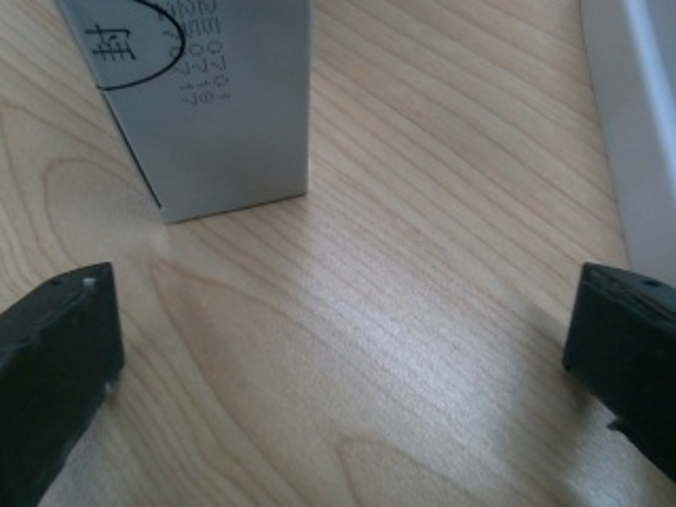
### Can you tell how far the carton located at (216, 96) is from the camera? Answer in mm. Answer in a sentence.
The carton located at (216, 96) lies at roughly 72 millimetres from the camera.

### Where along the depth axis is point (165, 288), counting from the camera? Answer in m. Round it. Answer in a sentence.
Seen from the camera, point (165, 288) lies at a depth of 0.10 metres.

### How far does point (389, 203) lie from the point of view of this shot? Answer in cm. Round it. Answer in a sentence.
Point (389, 203) appears at a camera distance of 12 centimetres.

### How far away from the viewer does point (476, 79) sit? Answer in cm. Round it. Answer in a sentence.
Measured from the camera, point (476, 79) is 14 centimetres away.

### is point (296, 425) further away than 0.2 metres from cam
nope

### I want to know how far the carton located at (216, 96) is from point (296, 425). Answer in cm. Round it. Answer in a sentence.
distance from the carton located at (216, 96) to point (296, 425) is roughly 6 centimetres

